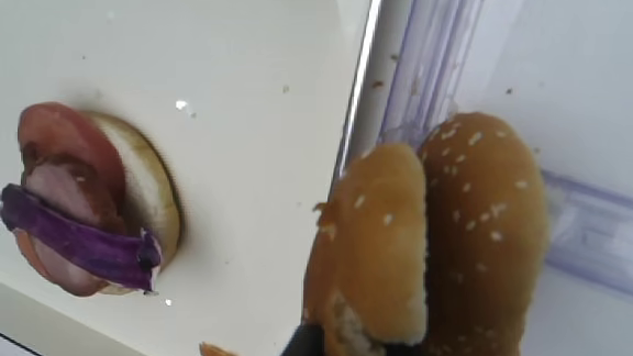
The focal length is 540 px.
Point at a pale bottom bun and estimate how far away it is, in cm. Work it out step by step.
Pixel: (150, 209)
Endpoints: (114, 118), (171, 260)
Size in pixels = sqrt((171 - 114)^2 + (260 - 118)^2) = 153 px
Physical size ≈ 6.9 cm
Depth = focal length * physical size / size in pixels = 540 * 6.9 / 153 = 24.4 cm
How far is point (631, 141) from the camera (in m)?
0.176
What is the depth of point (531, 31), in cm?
17.7
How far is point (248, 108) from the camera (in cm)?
22.4
